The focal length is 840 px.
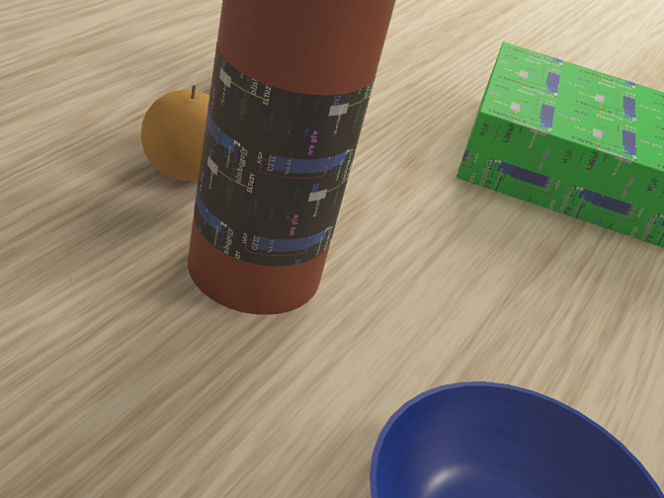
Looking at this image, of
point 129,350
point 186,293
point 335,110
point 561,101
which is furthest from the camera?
point 561,101

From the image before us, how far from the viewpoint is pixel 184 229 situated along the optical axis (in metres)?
0.564

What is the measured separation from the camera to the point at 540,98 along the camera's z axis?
0.693 meters

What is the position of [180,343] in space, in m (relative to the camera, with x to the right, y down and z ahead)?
(-0.088, 0.055, 0.484)

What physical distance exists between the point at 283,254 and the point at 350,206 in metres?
0.150

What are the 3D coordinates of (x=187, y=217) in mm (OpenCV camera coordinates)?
(-100, -21, 575)

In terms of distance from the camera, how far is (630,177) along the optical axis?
64.7cm

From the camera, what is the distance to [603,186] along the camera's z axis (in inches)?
25.90

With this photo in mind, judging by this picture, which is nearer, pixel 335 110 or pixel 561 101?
pixel 335 110

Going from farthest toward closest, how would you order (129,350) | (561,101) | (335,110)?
(561,101), (129,350), (335,110)

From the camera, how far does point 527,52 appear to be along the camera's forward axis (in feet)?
2.499

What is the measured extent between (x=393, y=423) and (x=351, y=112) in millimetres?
163

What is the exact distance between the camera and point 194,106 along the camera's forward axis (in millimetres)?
574

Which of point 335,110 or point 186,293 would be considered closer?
point 335,110

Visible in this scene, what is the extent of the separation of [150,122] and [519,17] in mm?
586

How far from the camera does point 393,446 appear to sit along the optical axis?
42.0 centimetres

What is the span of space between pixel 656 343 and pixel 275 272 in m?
0.273

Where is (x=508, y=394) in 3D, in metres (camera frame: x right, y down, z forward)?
(0.096, 0.079, 0.456)

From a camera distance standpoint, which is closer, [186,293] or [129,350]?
[129,350]

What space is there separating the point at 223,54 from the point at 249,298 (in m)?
0.151

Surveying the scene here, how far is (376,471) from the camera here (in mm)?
395

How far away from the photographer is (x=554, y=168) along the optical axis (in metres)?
0.661

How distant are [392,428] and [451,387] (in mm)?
46
